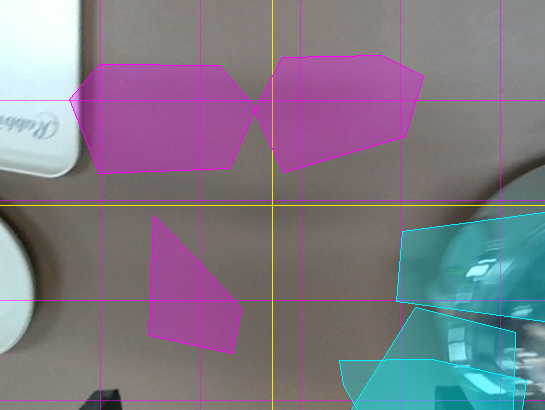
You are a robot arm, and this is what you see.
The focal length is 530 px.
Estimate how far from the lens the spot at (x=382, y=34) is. About 44.3 centimeters.
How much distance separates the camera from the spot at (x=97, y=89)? About 52.4 centimeters.
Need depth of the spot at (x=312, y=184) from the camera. About 49.4 centimeters.
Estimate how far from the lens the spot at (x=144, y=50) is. About 50.2 centimeters.
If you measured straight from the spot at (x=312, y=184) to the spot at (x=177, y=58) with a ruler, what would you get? About 17.1 centimeters.
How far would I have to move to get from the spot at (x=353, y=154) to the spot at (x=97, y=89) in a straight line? About 25.5 centimeters.
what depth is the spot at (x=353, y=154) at About 47.7 centimeters.
